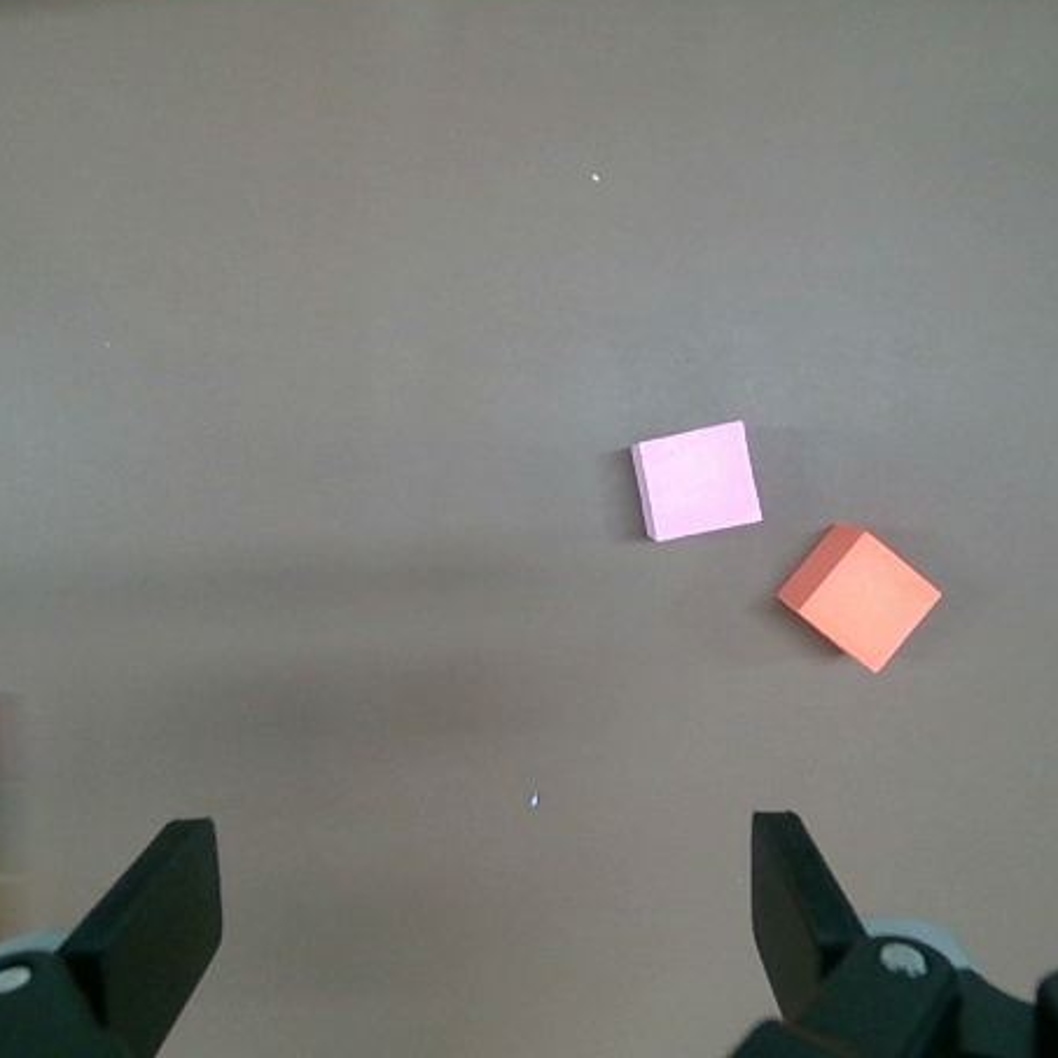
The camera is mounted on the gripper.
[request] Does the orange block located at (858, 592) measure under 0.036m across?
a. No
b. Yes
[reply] a
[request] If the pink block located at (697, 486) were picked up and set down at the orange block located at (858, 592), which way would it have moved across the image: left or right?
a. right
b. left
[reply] a
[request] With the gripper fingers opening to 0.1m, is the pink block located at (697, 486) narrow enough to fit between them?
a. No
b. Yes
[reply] b
